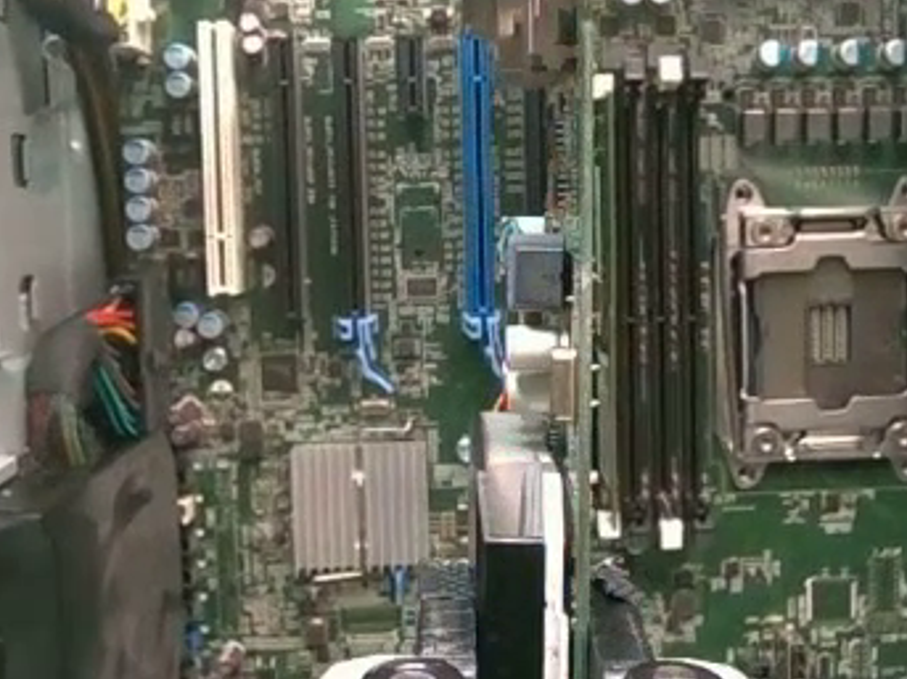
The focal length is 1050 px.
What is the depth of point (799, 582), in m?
0.354
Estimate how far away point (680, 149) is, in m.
0.339
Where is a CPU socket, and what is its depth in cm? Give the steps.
Pixel: (828, 334)
Edges: (828, 210), (835, 461)
Span in pixels = sqrt((835 - 828)**2 + (461 - 210)**2) = 251 px
Physical span ~ 8.4 cm
Distance from the camera = focal length * physical span / span in pixels = 1050 * 8.4 / 251 = 35.1 cm
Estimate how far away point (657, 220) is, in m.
0.342
